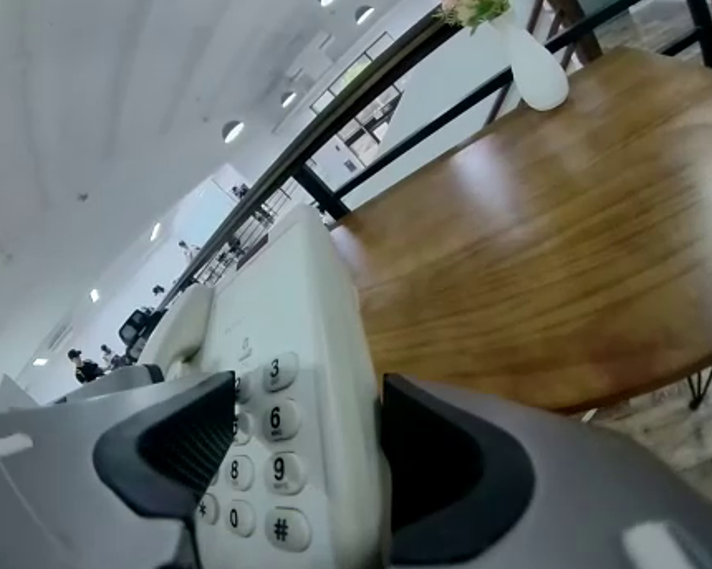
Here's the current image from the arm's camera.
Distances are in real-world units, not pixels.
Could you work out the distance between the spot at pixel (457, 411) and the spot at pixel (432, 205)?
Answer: 43.1 cm
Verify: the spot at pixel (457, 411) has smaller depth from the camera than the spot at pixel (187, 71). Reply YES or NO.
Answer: YES
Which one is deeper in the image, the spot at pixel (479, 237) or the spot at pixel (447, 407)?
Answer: The spot at pixel (479, 237)
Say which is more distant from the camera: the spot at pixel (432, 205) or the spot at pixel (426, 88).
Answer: The spot at pixel (426, 88)
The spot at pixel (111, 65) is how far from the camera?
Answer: 132.9 cm
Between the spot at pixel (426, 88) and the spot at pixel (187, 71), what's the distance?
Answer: 341.1 cm
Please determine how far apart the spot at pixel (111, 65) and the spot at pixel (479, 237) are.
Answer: 385.0 cm
